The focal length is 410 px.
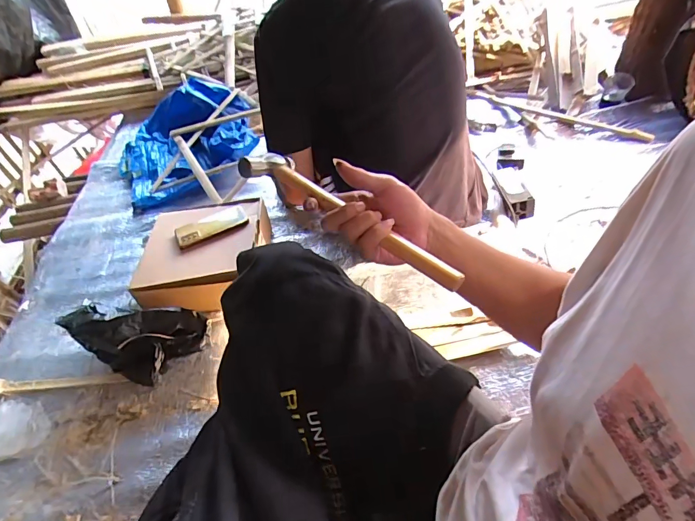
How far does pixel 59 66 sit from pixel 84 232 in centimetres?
114.6

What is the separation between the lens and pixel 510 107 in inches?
49.43

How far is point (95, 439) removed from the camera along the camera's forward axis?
689mm

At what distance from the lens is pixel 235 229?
2.981ft

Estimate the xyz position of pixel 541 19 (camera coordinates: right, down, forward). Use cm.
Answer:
(69.8, -86.6, 145.7)

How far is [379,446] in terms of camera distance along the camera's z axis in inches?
16.84

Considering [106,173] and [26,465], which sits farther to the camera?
[106,173]

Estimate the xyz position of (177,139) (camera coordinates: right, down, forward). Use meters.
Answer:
(-0.531, -0.377, 1.263)

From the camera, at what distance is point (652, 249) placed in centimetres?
23.9

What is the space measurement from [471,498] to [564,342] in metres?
0.171

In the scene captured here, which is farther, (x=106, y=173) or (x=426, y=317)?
(x=106, y=173)

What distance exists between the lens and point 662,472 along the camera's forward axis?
0.197m

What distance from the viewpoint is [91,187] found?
1.300 meters

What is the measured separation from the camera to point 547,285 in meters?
0.434

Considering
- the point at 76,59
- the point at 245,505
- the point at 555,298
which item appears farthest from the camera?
the point at 76,59

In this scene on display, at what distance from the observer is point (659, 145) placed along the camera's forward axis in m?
1.072

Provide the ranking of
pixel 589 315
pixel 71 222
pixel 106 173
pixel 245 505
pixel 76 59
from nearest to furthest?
pixel 589 315
pixel 245 505
pixel 71 222
pixel 106 173
pixel 76 59

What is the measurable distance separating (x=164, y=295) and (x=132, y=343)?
117mm

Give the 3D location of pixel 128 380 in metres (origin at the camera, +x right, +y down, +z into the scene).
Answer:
(-0.411, 0.224, 0.761)

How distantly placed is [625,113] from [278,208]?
3.415 ft

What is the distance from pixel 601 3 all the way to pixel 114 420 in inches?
83.36

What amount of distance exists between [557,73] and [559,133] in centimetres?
28.7
